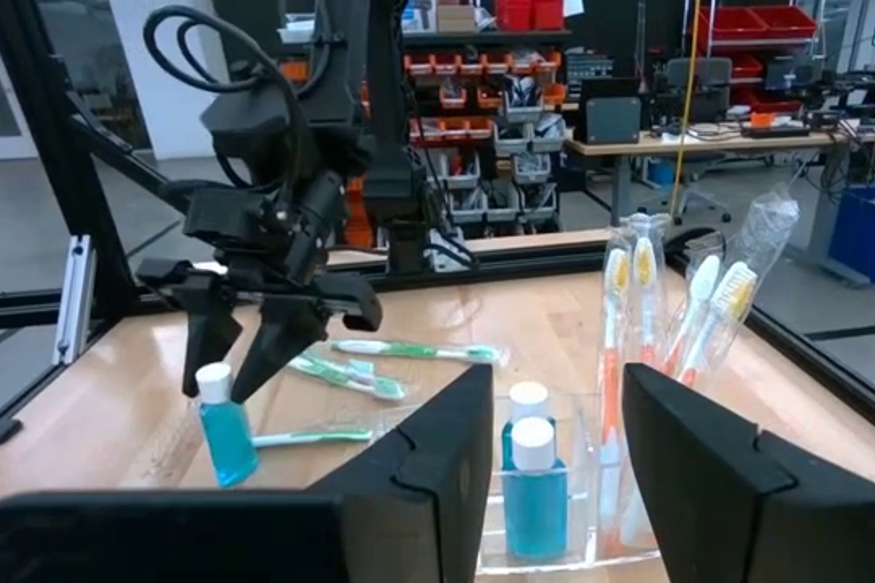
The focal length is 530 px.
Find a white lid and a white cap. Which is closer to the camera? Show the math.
White lid: at (527, 394), depth ≈ 31.2 cm
White cap: at (533, 455), depth ≈ 27.6 cm
Comparison: 27.6 < 31.2
Answer: white cap
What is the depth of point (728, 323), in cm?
29.3
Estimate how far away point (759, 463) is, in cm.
6.5
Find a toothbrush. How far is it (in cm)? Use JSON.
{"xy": [704, 282], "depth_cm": 32.2}
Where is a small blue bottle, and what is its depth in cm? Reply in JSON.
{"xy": [224, 420], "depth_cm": 36.1}
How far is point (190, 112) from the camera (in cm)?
483.9
